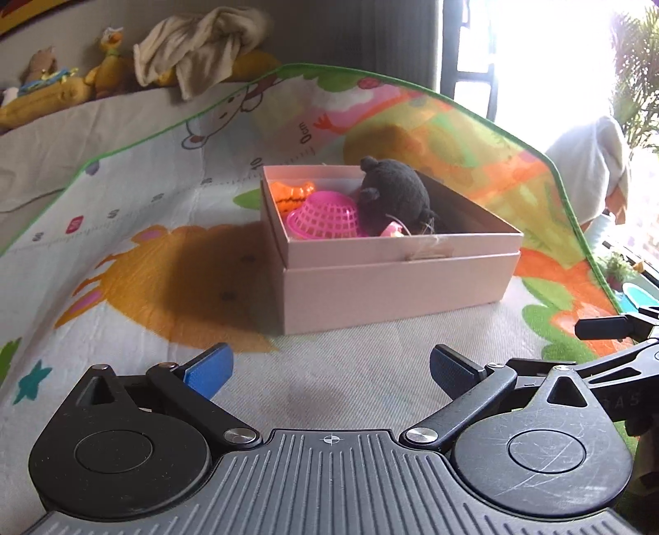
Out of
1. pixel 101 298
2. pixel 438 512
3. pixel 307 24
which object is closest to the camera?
pixel 438 512

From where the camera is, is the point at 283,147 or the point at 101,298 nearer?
the point at 101,298

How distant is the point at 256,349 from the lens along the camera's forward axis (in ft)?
0.618

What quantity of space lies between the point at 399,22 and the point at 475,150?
59.8 cm

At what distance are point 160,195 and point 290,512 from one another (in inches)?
22.66

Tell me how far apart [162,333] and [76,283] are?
0.165 meters

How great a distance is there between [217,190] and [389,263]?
1.167 ft

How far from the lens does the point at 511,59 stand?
187.2 cm

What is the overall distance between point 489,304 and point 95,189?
0.742 metres

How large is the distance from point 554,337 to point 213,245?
1.092ft

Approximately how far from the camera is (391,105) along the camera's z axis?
44.7cm

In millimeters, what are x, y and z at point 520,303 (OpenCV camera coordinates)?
(179, 30, 252)

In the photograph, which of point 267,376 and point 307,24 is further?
point 307,24

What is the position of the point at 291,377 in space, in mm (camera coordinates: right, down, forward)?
(-23, 62, 173)

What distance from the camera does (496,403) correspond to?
0.246 ft

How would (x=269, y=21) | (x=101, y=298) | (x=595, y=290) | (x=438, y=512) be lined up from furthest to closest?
(x=269, y=21)
(x=595, y=290)
(x=101, y=298)
(x=438, y=512)

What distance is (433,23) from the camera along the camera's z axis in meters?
0.581

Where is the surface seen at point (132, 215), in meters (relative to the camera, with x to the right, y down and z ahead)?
(-0.344, -0.098, 0.449)

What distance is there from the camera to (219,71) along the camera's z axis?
719 mm

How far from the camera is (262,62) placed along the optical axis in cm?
80.3

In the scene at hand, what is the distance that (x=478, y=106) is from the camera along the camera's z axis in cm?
238.0

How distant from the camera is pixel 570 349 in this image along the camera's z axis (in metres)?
0.197

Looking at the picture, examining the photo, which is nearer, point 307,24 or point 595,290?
point 595,290
